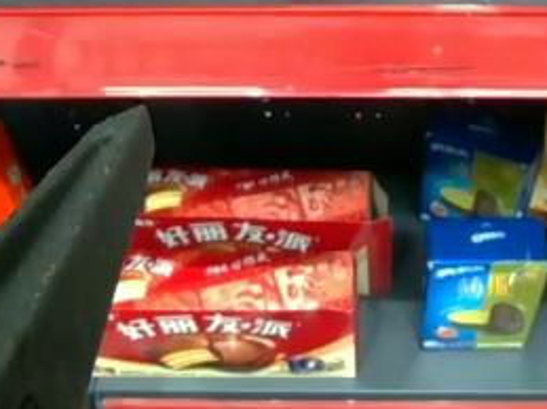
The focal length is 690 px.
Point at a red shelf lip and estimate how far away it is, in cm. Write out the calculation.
Location: (334, 53)
Opposite edges: (443, 8), (443, 97)
Size in the image = 97 − 8 = 89 px
True size ≈ 3.4 cm
Distance from the camera = focal length × true size / size in the image = 690 × 3.4 / 89 = 26.4 cm
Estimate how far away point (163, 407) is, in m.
0.56
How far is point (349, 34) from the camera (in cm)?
25.8
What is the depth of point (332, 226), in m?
0.52
